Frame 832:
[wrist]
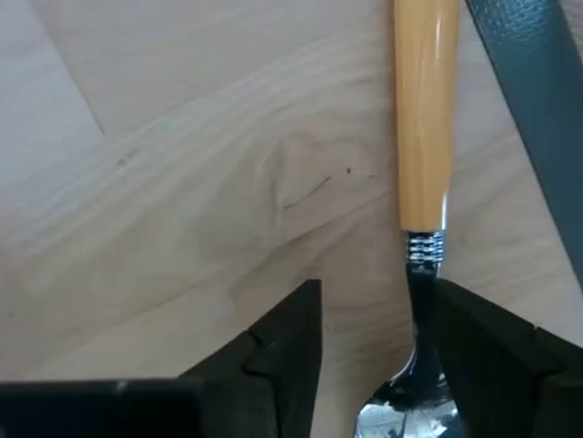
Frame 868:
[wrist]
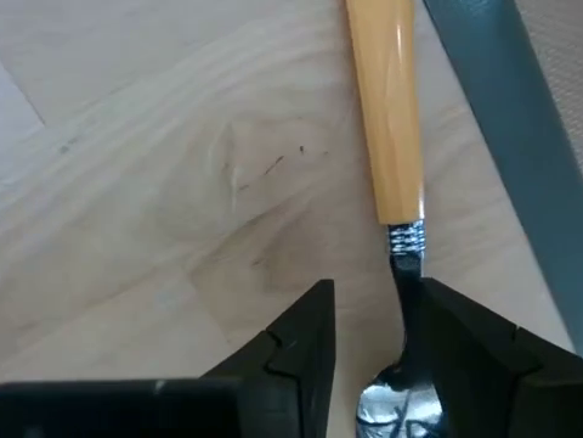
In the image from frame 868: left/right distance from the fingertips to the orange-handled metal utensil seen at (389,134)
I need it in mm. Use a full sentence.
To be in line with the orange-handled metal utensil seen at (389,134), the fingertips should slide 4 mm right.
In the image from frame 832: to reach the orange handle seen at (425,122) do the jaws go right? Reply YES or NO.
YES.
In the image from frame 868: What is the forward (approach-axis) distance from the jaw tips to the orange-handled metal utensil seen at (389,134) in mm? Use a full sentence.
The gripper's remaining advance to be level with the orange-handled metal utensil seen at (389,134) is 11 mm.
